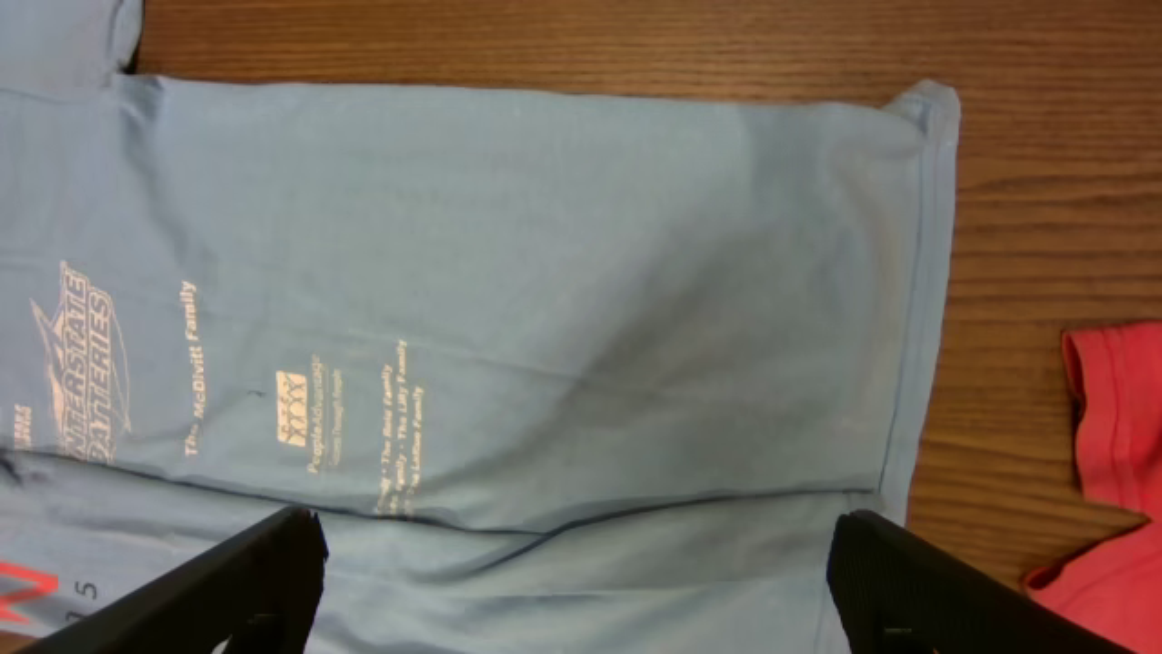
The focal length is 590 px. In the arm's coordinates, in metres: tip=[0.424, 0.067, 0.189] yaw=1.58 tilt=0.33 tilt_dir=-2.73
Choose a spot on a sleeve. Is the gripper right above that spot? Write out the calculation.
Sleeve: pixel (66, 37)
Going straight down, the gripper lands at: (630, 345)
Offset right in the image: about -0.305 m
Offset up in the image: about 0.160 m
Image right, in the arm's axes = (cos(yaw), sin(yaw)) = (cos(1.58), sin(1.58)) = (-0.009, 1.000)
Image up, in the arm's axes = (-sin(yaw), cos(yaw)) = (-1.000, -0.009)
Move = offset right * image right + offset up * image up = -0.305 * (-0.009, 1.000) + 0.160 * (-1.000, -0.009) = (-0.157, -0.306) m
New position = tip + move = (0.424, 0.067) + (-0.157, -0.306) = (0.267, -0.239) m
Length of the move = sqrt((-0.157)^2 + (-0.306)^2) = 0.344 m
Lined up (within 0.02 m)? 0.344 >= 0.02, so no
